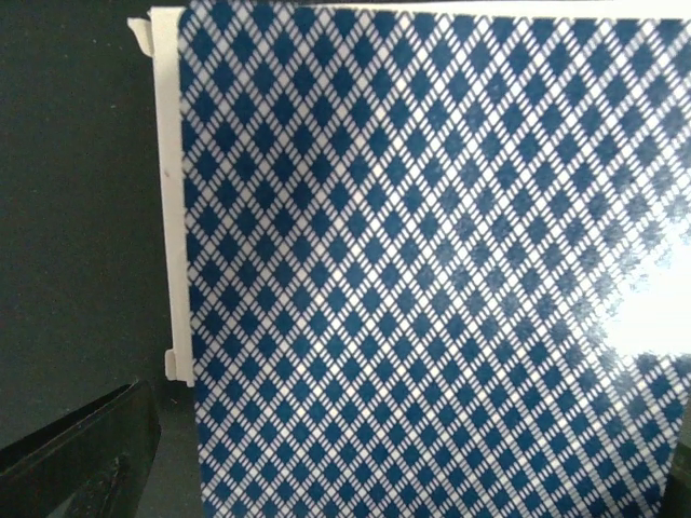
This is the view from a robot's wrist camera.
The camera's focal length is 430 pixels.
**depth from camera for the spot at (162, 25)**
6.5 cm.

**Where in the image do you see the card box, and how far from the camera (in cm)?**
(432, 271), 5.1 cm

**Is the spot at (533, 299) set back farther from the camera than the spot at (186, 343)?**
No.

